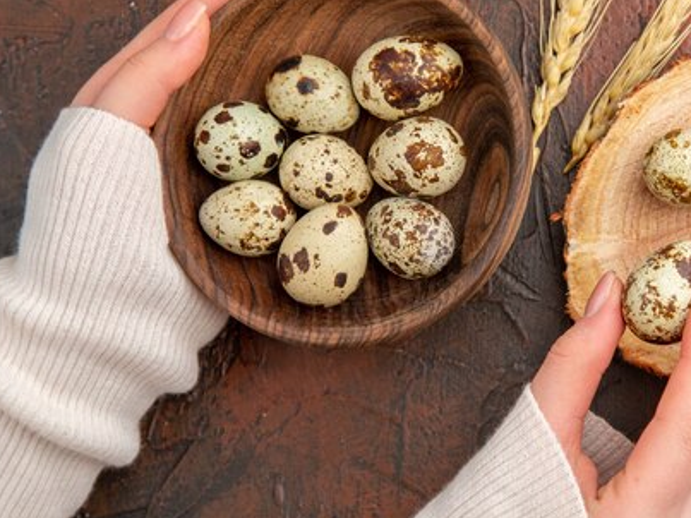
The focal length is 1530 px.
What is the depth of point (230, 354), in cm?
51.6
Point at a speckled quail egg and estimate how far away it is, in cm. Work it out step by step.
Location: (405, 76)
Endpoints: (354, 88), (460, 62)
Size in the image = √((460 - 354)² + (88 - 62)²) = 109 px
Actual size ≈ 3.4 cm
Depth = focal length × actual size / size in the image = 1530 × 3.4 / 109 = 47.7 cm
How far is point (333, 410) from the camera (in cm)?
51.4
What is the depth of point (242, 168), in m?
0.468
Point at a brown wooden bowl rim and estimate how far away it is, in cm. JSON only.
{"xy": [468, 270], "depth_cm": 45.4}
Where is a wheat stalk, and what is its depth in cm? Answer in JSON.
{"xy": [573, 6], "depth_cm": 49.4}
